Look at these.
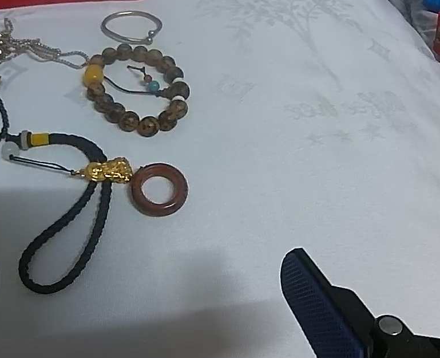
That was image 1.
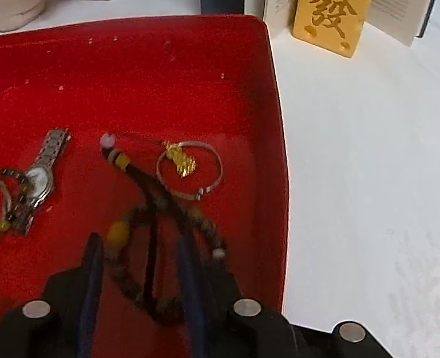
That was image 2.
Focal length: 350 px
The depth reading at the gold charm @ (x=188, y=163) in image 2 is 24cm.
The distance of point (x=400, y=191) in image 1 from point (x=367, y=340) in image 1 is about 18cm.
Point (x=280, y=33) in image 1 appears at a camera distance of 29cm.
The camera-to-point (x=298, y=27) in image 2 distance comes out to 31cm.
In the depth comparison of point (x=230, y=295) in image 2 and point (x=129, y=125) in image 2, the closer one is point (x=230, y=295) in image 2.
